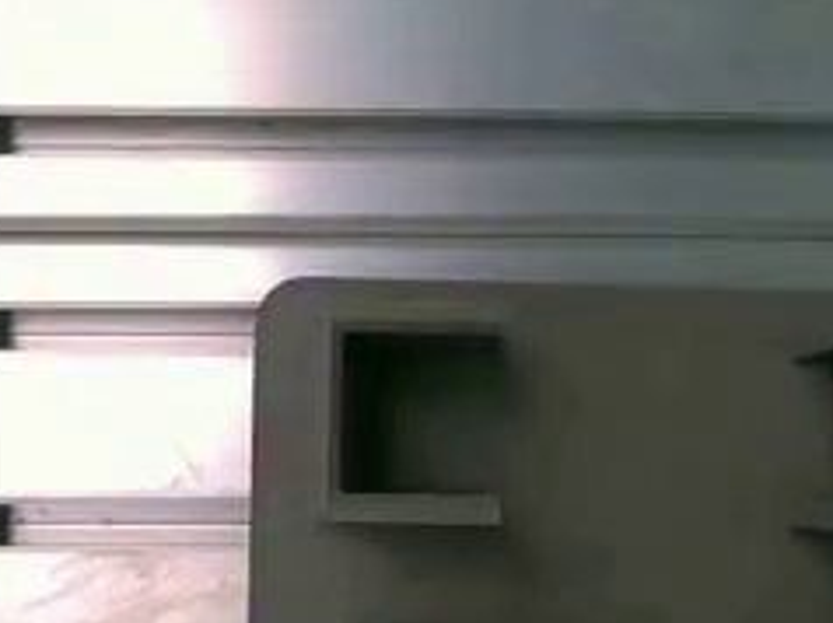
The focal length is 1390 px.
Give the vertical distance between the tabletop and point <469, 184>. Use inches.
Its height is 0.0 in.

